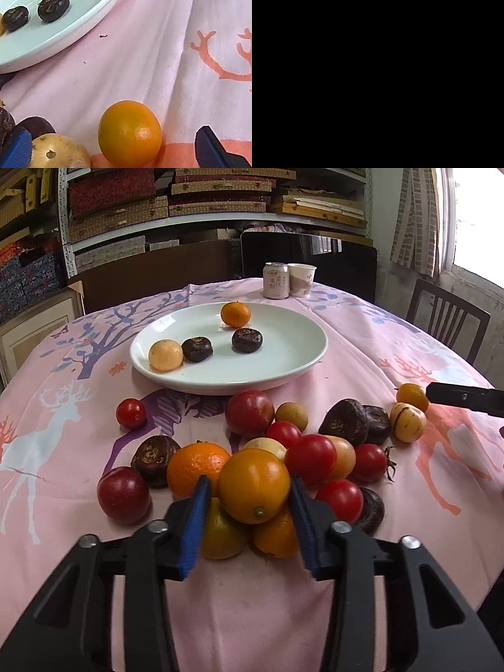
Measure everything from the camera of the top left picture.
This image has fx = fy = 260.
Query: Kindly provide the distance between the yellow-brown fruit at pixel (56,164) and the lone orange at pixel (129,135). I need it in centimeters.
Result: 4.4 cm
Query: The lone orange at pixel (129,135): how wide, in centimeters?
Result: 3.6 cm
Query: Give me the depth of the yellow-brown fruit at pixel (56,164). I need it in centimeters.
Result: 13.3 cm
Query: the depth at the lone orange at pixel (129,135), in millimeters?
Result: 131 mm
